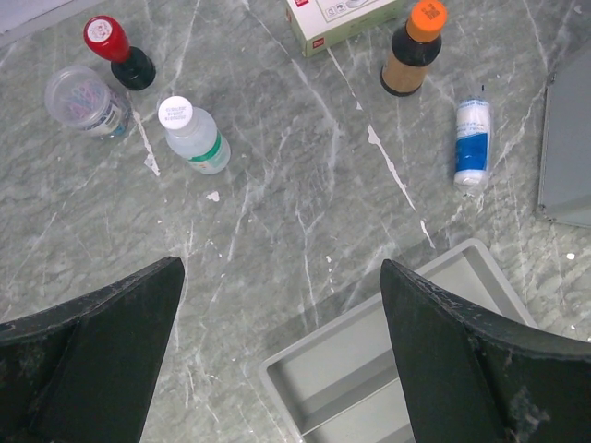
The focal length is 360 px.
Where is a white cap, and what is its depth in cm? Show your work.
Position in the image: (175, 111)
Edge pixels: (162, 125), (187, 100)
Span in pixels = √((187 - 162)² + (125 - 100)²) = 35 px
Physical span ≈ 2.8 cm
Depth = focal length × physical span / span in pixels = 360 × 2.8 / 35 = 28.8 cm
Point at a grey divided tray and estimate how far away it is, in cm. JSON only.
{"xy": [333, 385], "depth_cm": 35.1}
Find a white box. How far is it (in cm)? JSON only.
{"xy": [323, 23], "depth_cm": 36.1}
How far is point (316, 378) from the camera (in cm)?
35.2
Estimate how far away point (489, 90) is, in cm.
37.9
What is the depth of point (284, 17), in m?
0.401
